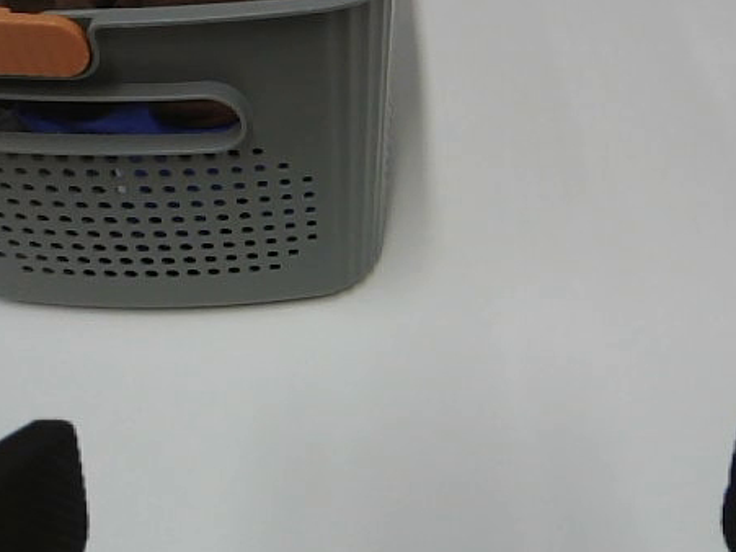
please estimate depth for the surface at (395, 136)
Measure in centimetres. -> 54.8 cm
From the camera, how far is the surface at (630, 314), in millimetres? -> 449 mm
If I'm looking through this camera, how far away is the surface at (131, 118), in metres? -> 0.392 m
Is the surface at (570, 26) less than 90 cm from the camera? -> yes
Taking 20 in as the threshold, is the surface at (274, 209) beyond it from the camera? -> no
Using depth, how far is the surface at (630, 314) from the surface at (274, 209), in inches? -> 8.2 in
